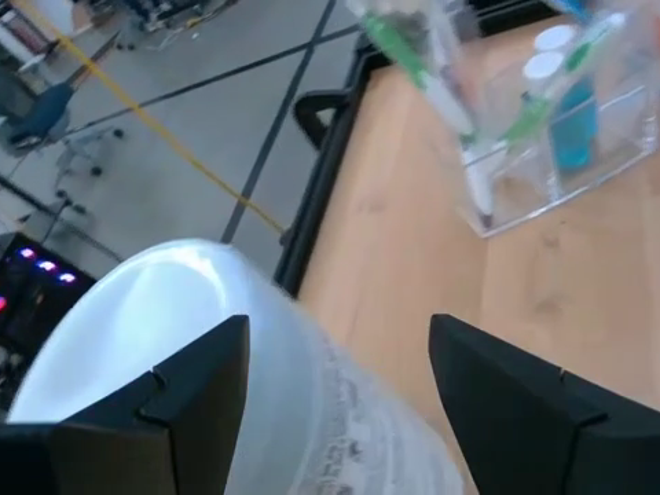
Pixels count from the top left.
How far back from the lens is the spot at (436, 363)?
roughly 0.10m

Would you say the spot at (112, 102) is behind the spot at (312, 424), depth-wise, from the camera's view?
yes

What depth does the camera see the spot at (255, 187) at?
roughly 2.01m

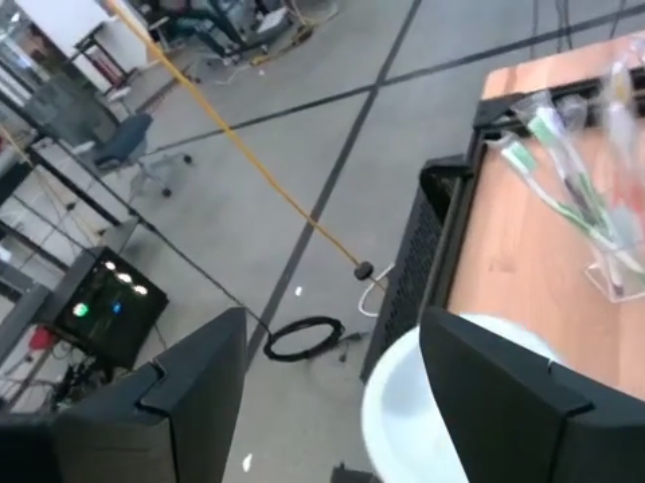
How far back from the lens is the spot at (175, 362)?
roughly 0.07m

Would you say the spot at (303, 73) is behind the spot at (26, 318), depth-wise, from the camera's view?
yes

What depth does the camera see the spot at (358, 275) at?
roughly 1.37m

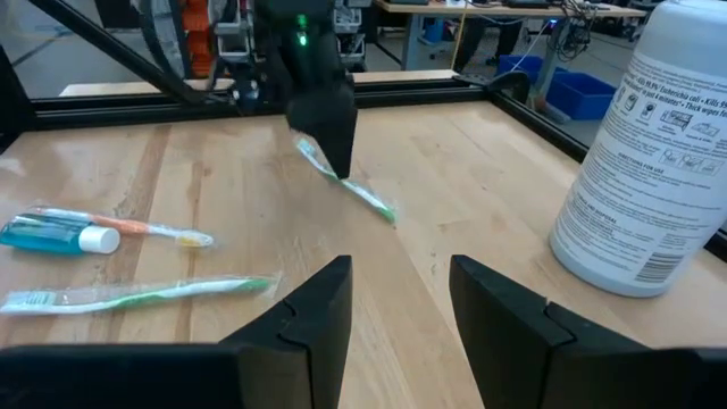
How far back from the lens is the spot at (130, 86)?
roughly 0.61m

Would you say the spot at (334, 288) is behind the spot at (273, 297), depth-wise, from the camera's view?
no

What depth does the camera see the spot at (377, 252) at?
roughly 0.34m

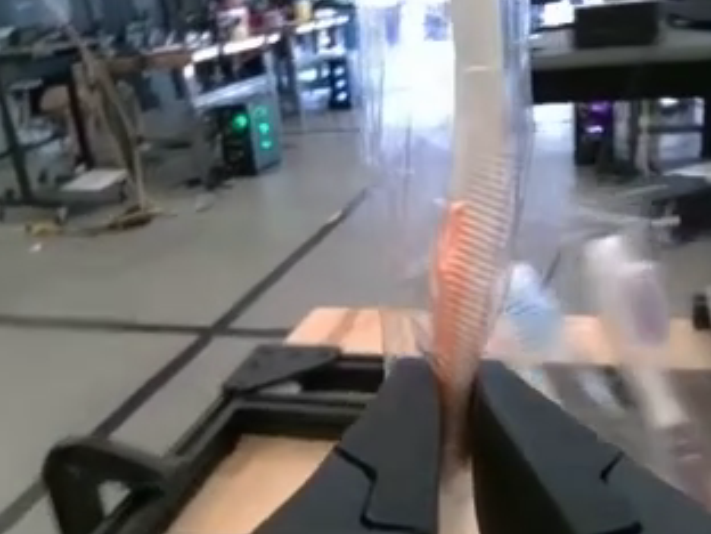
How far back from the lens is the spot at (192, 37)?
roughly 4.67m

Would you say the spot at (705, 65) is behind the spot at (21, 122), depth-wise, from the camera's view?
no

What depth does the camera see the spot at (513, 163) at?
roughly 0.09m

